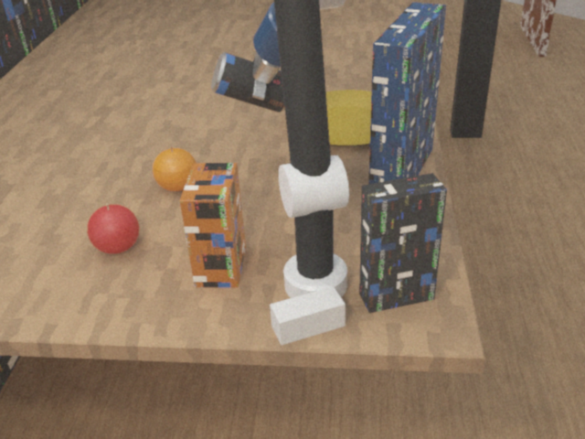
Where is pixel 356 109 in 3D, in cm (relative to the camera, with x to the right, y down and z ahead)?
(13.2, -22.6, 132.0)

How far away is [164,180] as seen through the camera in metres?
1.063

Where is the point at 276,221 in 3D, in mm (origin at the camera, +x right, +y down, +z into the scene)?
(-25, 4, 1015)

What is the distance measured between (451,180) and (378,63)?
1.420 m

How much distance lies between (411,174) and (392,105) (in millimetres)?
155

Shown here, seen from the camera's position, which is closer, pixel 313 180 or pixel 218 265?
pixel 313 180

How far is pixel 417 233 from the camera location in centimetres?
78.0

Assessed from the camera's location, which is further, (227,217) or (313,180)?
(227,217)

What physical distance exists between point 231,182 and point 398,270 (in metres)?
0.243

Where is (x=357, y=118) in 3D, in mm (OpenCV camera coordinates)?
(131, -202, 1286)

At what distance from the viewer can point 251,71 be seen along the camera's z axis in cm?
101.0

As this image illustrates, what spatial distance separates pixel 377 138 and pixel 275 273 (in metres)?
0.263

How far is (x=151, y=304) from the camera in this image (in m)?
0.870

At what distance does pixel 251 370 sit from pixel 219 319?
0.791 meters

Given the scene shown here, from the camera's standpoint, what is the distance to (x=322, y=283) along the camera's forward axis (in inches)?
32.99

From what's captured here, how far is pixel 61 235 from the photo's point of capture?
1010 millimetres

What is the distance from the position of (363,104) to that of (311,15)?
658mm

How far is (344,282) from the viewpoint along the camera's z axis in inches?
33.58

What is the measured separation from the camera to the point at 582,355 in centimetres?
159.1

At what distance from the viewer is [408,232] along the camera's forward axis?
775 mm
